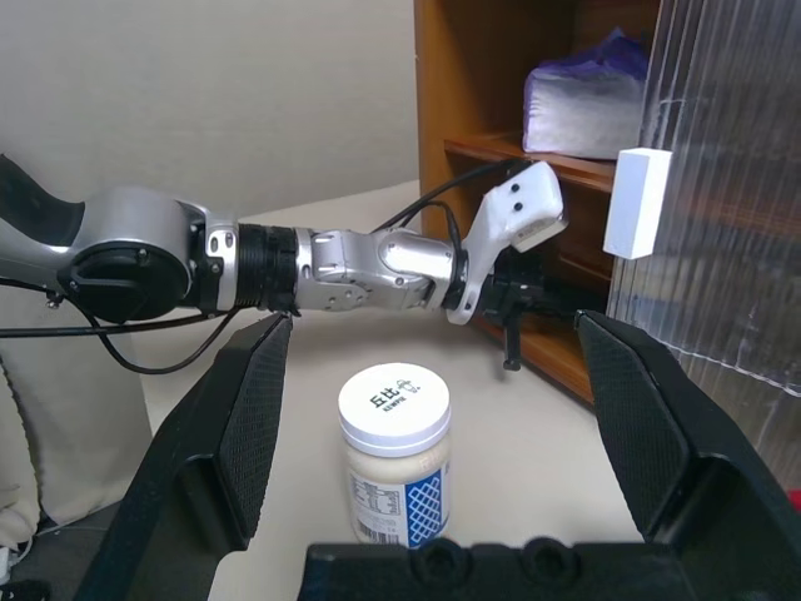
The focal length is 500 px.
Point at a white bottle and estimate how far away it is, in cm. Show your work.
Pixel: (393, 403)
Edges: (347, 455), (448, 455)
Apparent size = 448 − 347 = 101 px
Physical size ≈ 5.1 cm
Depth = focal length × physical size / apparent size = 500 × 5.1 / 101 = 25.2 cm
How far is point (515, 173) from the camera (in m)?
0.312
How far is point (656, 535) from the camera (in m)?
0.076
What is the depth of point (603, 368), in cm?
9.7
